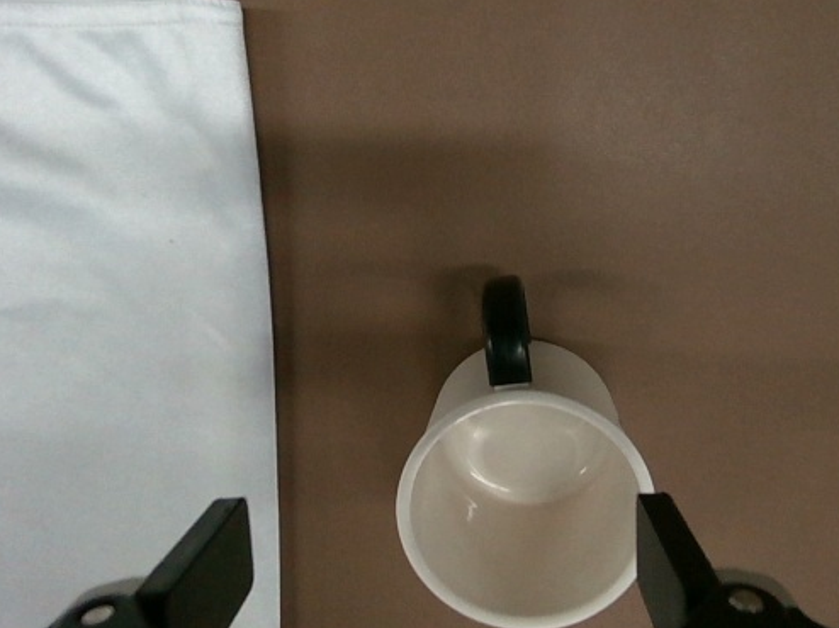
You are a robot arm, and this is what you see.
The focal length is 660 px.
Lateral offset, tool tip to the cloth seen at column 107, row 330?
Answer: 6.9 inches to the left
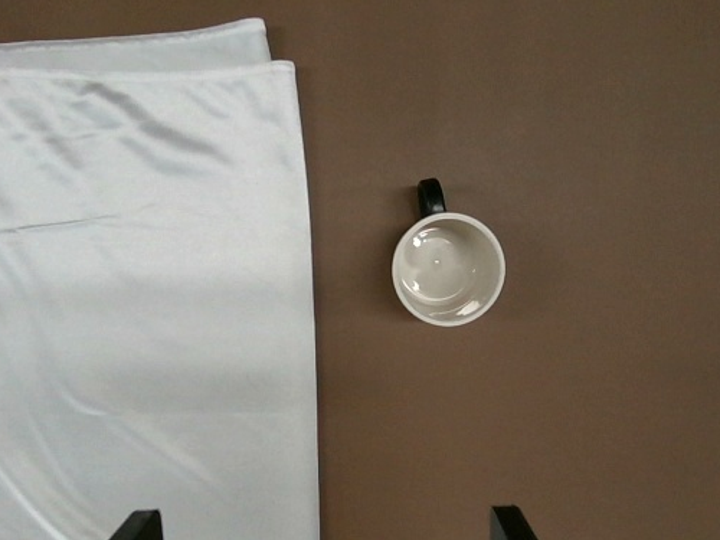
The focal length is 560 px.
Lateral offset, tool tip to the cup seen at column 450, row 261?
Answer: 3.9 inches to the right
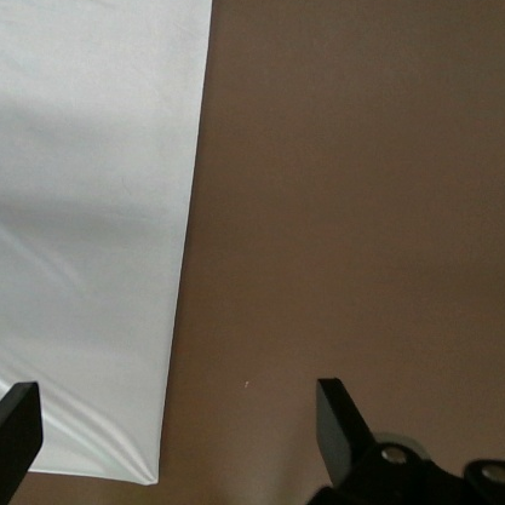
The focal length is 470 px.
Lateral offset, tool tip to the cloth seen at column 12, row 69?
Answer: 6.9 inches to the left
